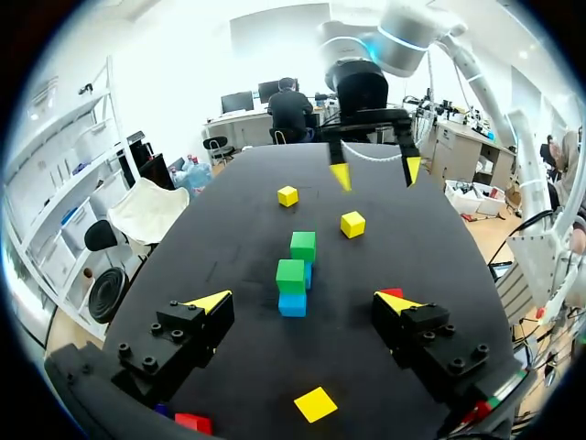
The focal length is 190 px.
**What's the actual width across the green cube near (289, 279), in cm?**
Somewhere near 3.2 centimeters.

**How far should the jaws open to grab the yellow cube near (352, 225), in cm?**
4.1 centimeters or so.

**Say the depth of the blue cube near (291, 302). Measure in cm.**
I'd say 21.1 centimeters.

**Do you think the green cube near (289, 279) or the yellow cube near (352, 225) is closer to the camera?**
the green cube

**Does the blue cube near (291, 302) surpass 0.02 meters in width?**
yep

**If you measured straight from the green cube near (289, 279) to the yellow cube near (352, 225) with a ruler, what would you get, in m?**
About 0.152 meters.

